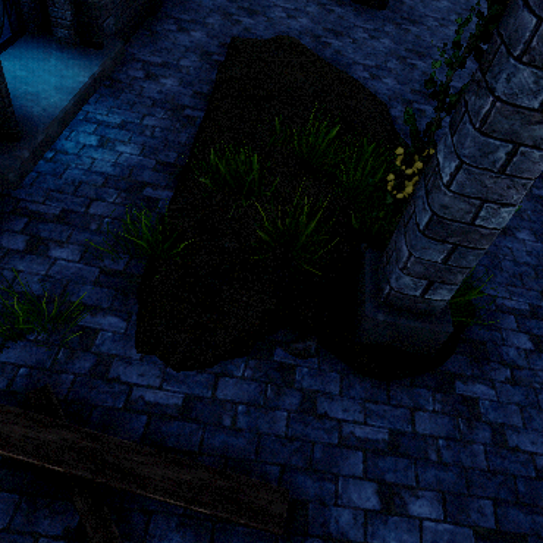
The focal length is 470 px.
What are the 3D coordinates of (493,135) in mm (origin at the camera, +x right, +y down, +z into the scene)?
(1172, -718, 2326)

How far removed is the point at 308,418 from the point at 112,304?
1752mm

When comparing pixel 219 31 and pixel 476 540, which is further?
pixel 219 31

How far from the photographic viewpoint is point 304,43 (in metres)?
7.34

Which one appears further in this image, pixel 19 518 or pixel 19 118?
pixel 19 118

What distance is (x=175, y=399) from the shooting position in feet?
11.2

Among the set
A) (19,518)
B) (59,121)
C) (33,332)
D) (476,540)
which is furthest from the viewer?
(59,121)

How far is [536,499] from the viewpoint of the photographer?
3322 mm

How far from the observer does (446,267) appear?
312 centimetres

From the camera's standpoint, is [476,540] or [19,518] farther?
[476,540]

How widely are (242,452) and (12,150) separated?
2923mm

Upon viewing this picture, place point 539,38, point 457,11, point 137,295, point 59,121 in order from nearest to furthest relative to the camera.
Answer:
point 539,38 → point 137,295 → point 59,121 → point 457,11

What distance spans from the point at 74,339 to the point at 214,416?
1.18 meters

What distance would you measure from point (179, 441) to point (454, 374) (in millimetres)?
2218

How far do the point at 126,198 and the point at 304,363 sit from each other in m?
2.31

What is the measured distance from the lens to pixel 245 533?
2.98 meters

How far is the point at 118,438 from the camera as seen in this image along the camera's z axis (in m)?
3.22

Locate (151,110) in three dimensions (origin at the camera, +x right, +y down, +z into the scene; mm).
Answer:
(-1381, -1909, 5516)

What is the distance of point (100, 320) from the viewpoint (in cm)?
373

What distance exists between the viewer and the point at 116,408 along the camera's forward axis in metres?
3.33

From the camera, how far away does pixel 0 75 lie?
347cm

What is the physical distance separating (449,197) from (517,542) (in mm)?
2348

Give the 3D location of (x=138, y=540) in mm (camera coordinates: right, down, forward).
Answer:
(-741, 1522, 2890)
